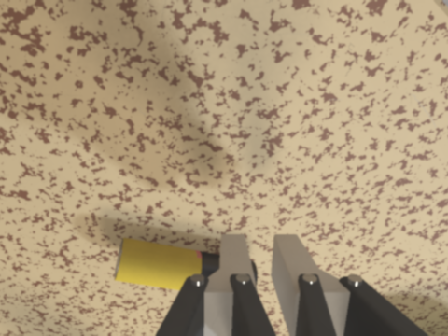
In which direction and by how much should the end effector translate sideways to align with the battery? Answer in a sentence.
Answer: Relative to the jaws, the side-to-side position of the battery is 42 mm to the left.
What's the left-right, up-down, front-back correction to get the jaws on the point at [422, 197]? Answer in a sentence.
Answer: Relative to the jaws and in their own frame, the point at [422, 197] is 81 mm to the right, 16 mm up and 24 mm forward.
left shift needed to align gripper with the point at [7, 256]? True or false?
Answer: true
